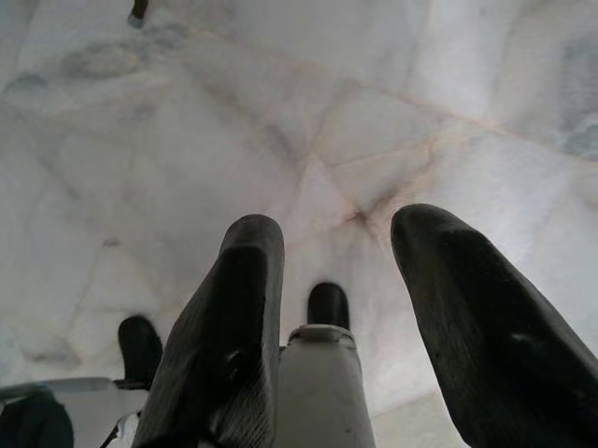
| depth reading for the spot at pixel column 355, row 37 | 26.4 inches. |
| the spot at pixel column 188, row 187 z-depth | 27.1 inches. |
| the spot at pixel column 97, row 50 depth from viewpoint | 28.8 inches. |
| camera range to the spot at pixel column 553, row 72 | 24.9 inches. |
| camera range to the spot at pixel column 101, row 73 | 28.6 inches. |
